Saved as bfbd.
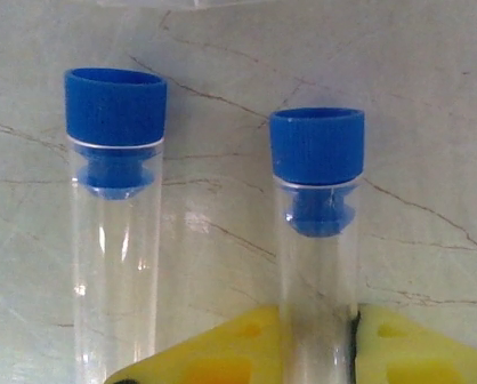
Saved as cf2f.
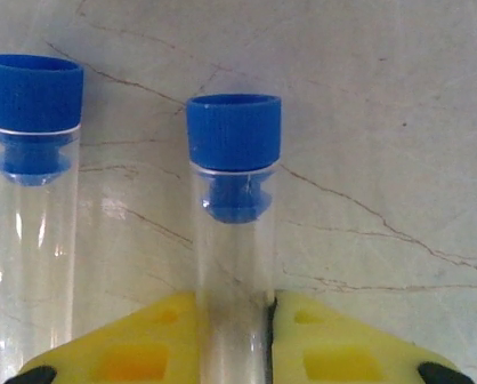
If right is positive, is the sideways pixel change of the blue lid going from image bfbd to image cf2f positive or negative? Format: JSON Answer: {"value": "negative"}
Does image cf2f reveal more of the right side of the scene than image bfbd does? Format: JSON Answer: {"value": "yes"}
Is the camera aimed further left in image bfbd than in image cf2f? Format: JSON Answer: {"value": "yes"}
